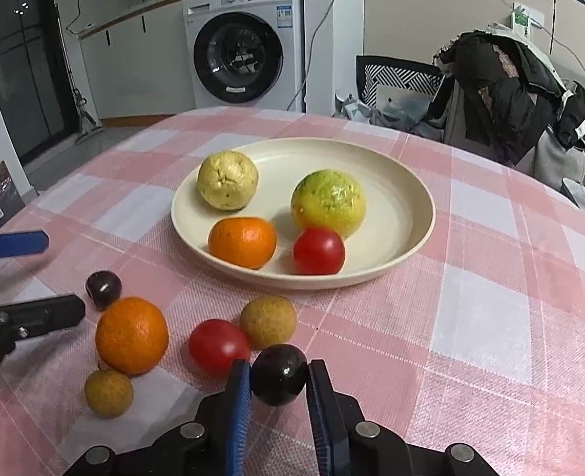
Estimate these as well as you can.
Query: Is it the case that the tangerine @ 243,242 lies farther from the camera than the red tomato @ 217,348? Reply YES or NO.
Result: YES.
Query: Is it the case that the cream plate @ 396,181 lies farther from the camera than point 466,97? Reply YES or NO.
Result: NO.
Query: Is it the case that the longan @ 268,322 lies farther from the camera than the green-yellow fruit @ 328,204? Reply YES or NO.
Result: NO.
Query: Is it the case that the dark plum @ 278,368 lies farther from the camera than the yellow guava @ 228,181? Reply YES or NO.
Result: NO.
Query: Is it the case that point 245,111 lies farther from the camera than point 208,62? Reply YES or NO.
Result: NO.
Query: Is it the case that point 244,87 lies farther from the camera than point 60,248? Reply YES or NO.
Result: YES.
